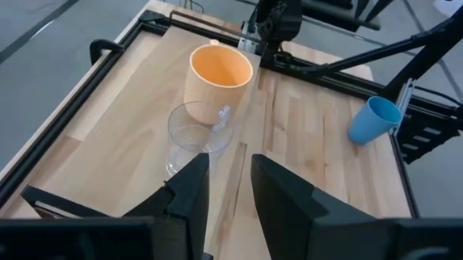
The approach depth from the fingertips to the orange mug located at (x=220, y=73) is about 29.3 cm.
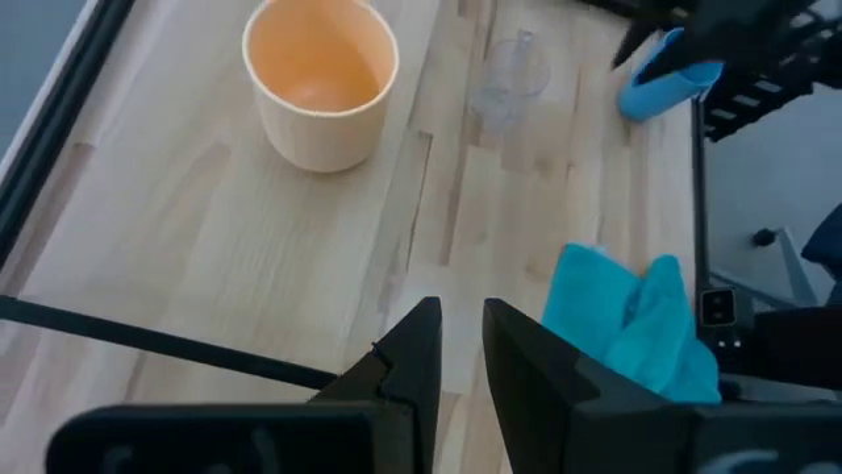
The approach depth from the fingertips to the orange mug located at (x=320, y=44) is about 20.1 cm.
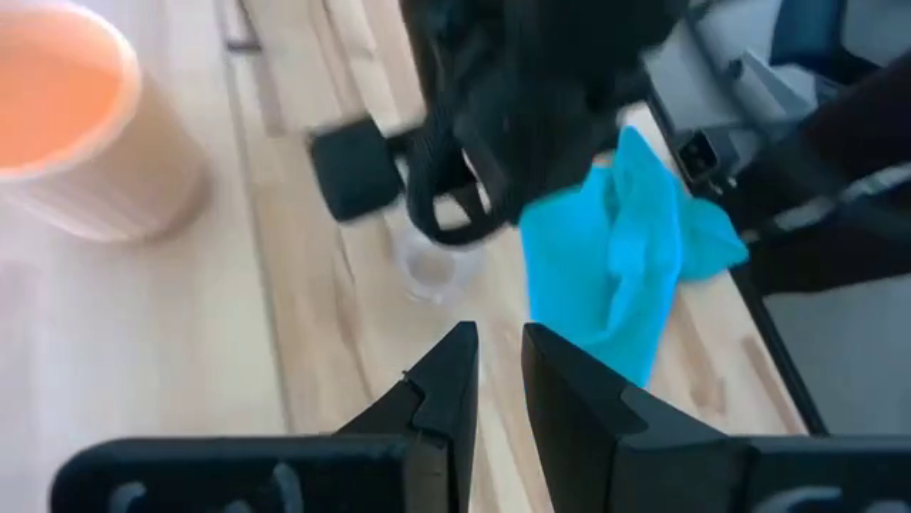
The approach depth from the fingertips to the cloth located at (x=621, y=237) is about 31.9 cm.
